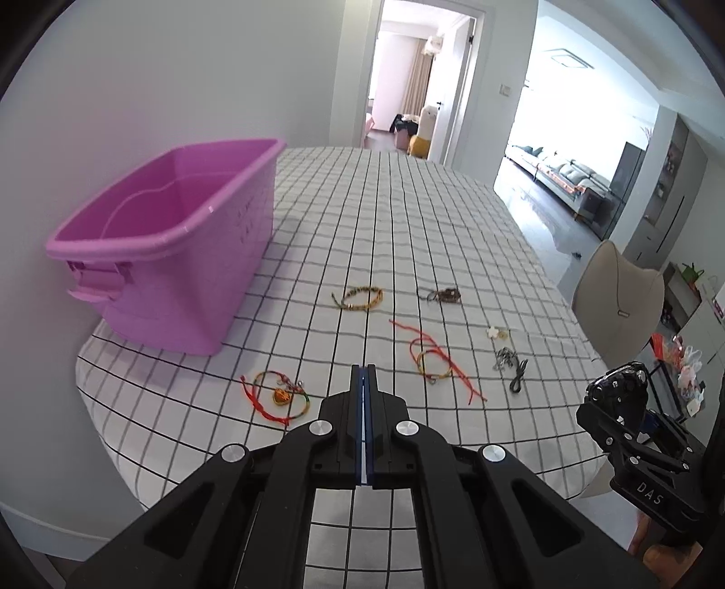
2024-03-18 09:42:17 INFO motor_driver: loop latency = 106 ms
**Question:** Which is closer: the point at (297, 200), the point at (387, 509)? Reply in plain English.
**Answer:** Of the point at (297, 200) and the point at (387, 509), nearest the camera position is the point at (387, 509).

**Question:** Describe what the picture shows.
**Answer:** A black gripper points towards a white surface with a black grid pattern, holding a pink bin and several bracelets and cords, with a bright home interior behind it.

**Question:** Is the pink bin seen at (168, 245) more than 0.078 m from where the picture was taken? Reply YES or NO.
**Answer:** YES

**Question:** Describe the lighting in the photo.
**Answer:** Bright, even indoor light

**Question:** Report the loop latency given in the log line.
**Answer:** The loop latency is 106 ms.

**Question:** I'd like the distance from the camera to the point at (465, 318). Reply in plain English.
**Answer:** The point at (465, 318) appears at a camera distance of 0.416 m.

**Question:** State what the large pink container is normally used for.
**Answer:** Holding or storing things

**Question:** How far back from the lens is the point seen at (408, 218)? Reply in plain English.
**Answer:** The point seen at (408, 218) lies at roughly 0.628 m from the camera.

